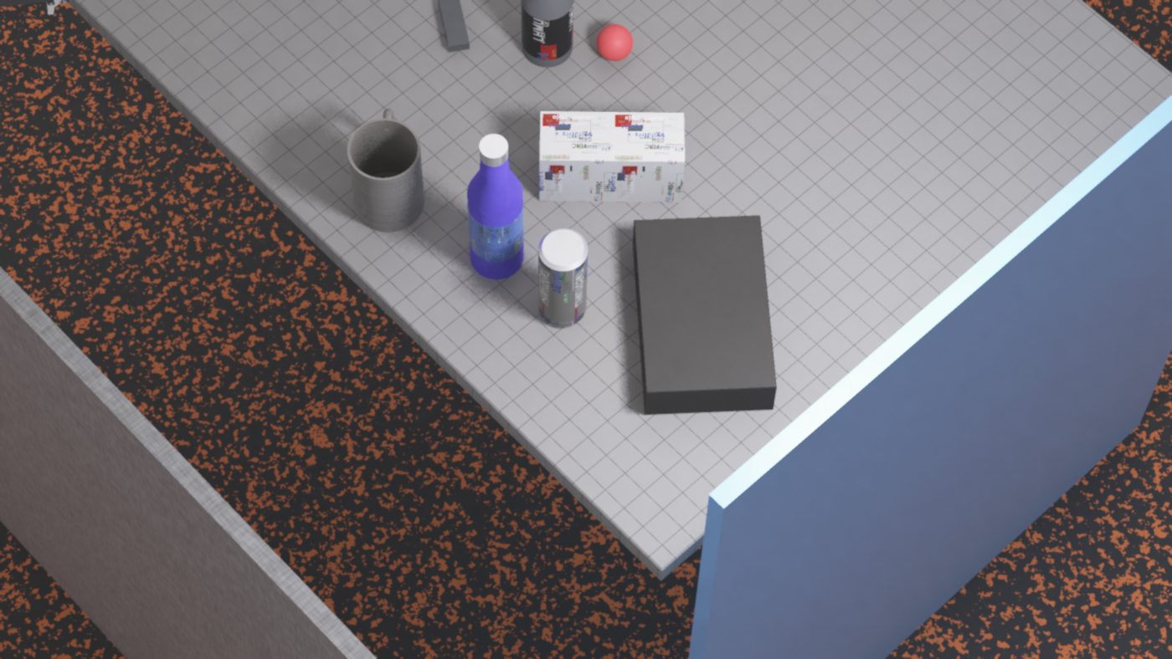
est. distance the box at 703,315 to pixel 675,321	3 cm
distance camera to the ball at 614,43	319 cm
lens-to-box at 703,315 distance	300 cm
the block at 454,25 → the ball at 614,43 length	19 cm
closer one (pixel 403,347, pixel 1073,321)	pixel 1073,321
